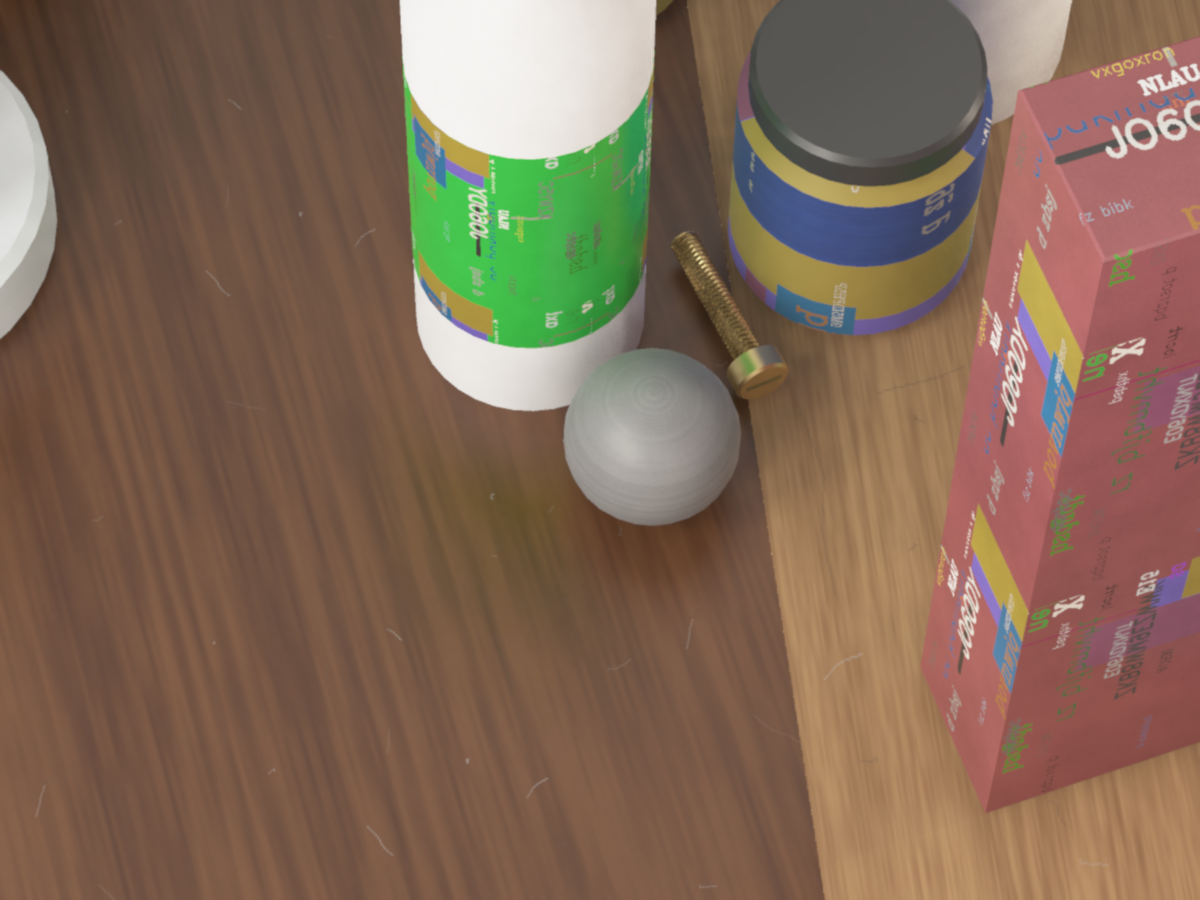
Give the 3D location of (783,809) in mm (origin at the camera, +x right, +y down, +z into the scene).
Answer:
(57, 112, 1328)

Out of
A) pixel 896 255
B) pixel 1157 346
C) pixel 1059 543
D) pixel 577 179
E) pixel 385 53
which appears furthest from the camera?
pixel 385 53

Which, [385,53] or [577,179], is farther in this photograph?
[385,53]

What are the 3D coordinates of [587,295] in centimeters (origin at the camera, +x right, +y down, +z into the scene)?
(-0.4, -4.9, 134.4)

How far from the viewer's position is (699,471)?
1339 mm

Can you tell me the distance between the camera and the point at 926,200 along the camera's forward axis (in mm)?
1342

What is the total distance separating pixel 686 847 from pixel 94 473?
0.23 meters

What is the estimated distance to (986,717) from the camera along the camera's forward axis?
4.229 ft

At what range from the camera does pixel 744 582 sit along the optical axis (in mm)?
1367

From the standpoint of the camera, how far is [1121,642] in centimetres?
124.9

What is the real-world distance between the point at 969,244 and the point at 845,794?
197 millimetres

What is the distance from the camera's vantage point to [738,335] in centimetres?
139.6

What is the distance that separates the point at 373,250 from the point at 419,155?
13.0 centimetres

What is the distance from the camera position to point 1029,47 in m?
1.42

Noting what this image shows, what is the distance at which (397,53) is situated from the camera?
1467 mm

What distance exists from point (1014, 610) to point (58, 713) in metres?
0.32

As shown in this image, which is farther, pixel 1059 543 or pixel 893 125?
pixel 893 125

